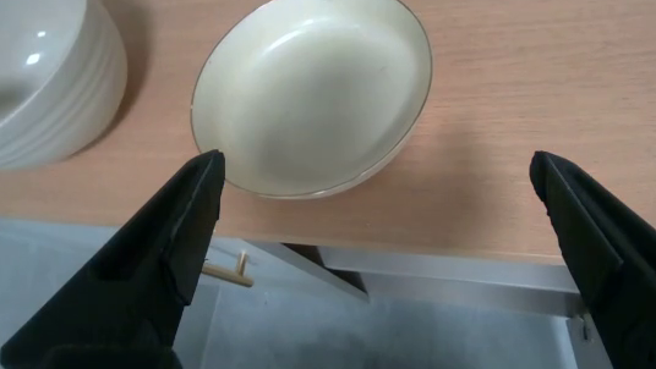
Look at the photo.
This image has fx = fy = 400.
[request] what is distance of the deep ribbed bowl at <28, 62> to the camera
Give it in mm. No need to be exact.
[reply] 293 mm
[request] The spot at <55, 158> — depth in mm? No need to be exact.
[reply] 240 mm
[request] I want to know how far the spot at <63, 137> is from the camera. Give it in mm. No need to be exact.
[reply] 227 mm
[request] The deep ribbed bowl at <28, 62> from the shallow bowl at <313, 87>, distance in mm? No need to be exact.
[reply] 210 mm
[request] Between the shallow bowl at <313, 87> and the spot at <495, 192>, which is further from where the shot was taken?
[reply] the shallow bowl at <313, 87>
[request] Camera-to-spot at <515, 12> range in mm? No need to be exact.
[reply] 222 mm
